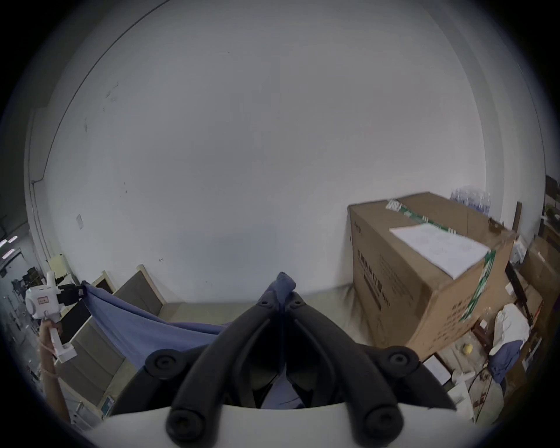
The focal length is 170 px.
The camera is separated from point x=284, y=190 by 0.77 m.
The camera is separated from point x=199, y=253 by 0.92 m.
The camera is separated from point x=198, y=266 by 0.96 m.
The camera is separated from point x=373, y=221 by 0.57 m.
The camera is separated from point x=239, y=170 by 0.75 m.
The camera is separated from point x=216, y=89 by 0.60 m.
